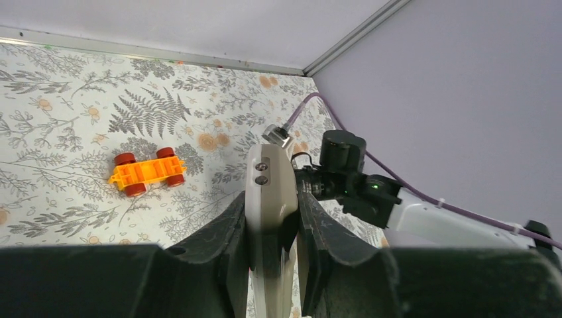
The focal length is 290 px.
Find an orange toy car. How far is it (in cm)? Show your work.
Position in the image: (135, 173)
Opposite edges: (110, 177), (184, 166)
Span in pixels = √((184 - 110)² + (177 - 166)²) = 75 px
True span ≈ 11.0 cm
Depth = focal length × true span / span in pixels = 290 × 11.0 / 75 = 42.5 cm
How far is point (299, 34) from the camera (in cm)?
74.4
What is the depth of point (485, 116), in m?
0.70
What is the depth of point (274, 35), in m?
0.70
